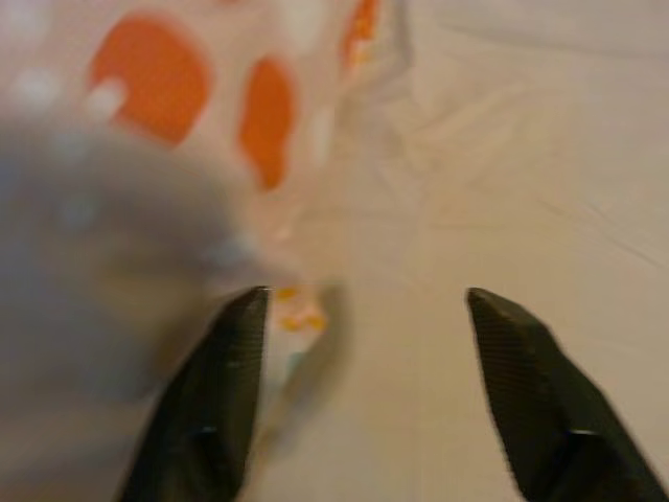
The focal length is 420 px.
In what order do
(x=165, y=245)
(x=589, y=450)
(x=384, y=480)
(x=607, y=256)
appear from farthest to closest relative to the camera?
(x=607, y=256), (x=384, y=480), (x=165, y=245), (x=589, y=450)

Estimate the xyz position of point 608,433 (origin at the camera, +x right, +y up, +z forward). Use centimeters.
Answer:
(4.3, -3.0, 6.7)

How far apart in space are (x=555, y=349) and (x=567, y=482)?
22mm

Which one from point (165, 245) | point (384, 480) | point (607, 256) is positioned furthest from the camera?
point (607, 256)

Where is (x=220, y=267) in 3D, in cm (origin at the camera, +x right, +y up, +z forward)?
(-2.7, -0.5, 9.8)

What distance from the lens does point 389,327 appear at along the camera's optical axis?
0.156 meters

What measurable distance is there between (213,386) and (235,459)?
1.9 centimetres

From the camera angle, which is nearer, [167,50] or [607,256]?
[167,50]

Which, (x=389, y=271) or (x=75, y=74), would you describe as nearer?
(x=75, y=74)

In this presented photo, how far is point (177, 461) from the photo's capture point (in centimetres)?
6.2

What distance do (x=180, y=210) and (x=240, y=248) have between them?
1.7cm

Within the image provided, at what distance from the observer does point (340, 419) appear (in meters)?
0.142

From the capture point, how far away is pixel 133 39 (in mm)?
76

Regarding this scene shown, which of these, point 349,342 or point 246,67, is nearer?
point 246,67

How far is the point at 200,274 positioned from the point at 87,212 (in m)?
0.026

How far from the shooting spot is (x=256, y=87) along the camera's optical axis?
3.87 inches

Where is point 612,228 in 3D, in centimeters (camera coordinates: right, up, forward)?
(12.2, 0.8, 18.6)

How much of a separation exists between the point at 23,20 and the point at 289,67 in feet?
0.186

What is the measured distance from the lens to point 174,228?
8.8 centimetres

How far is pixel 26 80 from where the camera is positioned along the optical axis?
69 millimetres

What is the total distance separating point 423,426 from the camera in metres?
0.140

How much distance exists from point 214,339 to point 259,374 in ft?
0.052

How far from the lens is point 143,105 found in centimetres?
8.0
